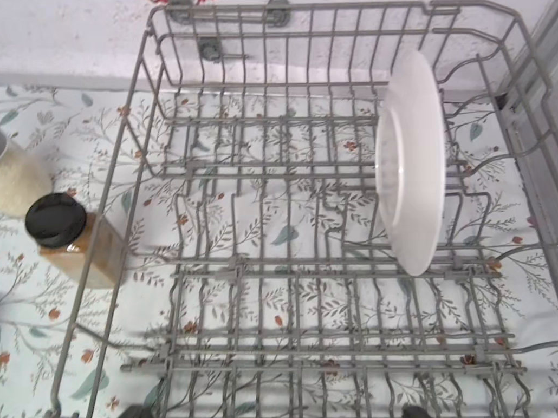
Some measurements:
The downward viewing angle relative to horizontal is 58 degrees.
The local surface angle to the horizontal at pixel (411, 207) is 89 degrees.
